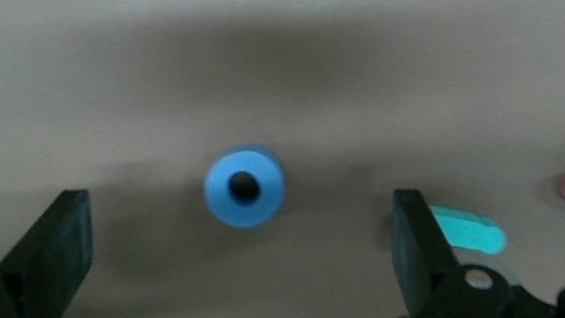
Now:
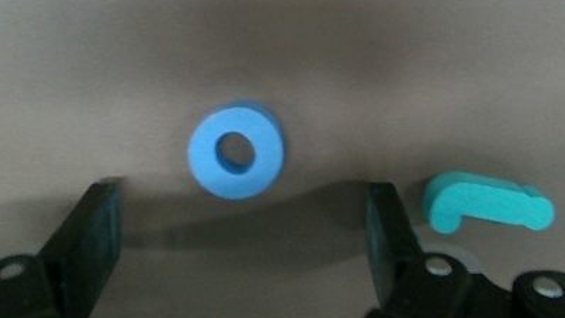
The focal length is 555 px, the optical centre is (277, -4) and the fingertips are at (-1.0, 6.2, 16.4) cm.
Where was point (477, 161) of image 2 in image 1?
[443, 196]
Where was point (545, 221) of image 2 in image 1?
[497, 247]
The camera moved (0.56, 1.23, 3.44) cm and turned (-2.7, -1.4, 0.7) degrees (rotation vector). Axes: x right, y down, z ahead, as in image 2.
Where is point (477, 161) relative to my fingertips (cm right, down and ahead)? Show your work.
Match in image 1: (443, 196)
Lens distortion: small
Corrected for the turn = (443, 196) rotated by (2.7, 1.4, -0.7) degrees = (457, 166)
Disparity in x = 457 - 477 = -20 px
Pixels from centre = 457 - 277 = 180 px
Depth = (focal length × move right - pixels from centre × move ahead) / disparity = (555 × 0.56 - 180 × 3.44) / (-20) = (310.8 - 619.2) / (-20) = -308.4 / (-20) = 15.4 cm
Right of the camera = (x - centre x) × depth / focal length = (477 - 277) × 15.4 / 555 = 5.5 cm
Down from the camera = (y - centre y) × depth / focal length = (161 - (-4)) × 15.4 / 555 = 4.6 cm
Offset = (right, down, depth) - fingertips = (5.5, 4.6, 15.4) - (-1.0, 6.2, 16.4) = (6.5, -1.6, -1.0) cm
Between the fingers? no
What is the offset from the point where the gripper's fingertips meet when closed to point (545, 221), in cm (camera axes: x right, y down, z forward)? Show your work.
Match in image 1: (497, 247)
Lens distortion: small
Corrected for the turn = (497, 247) rotated by (2.7, 1.4, -0.7) degrees = (511, 216)
Disparity in x = 511 - 545 = -34 px
Pixels from centre = 511 - 277 = 234 px
Depth = (focal length × move right - pixels from centre × move ahead) / disparity = (555 × 0.56 - 234 × 3.44) / (-34) = (310.8 - 804.96) / (-34) = -494.16 / (-34) = 14.5 cm
Right of the camera ≈ 7.1 cm
Down from the camera ≈ 6.0 cm
Offset = (right, down, depth) - fingertips = (7.1, 6.0, 14.5) - (-1.0, 6.2, 16.4) = (8.1, -0.2, -1.9) cm
Between the fingers? no
